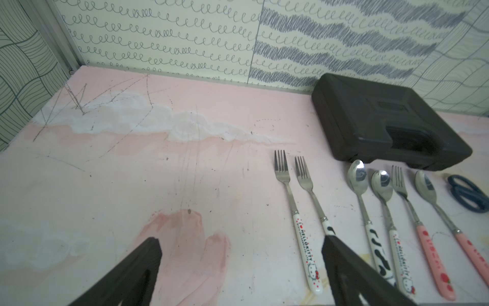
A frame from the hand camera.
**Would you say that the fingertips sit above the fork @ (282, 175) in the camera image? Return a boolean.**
false

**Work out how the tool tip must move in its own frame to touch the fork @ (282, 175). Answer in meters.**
right by 0.068, down by 0.078, forward by 0.175

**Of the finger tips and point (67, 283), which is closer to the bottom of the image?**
point (67, 283)

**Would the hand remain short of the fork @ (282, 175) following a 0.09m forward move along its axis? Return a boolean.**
true

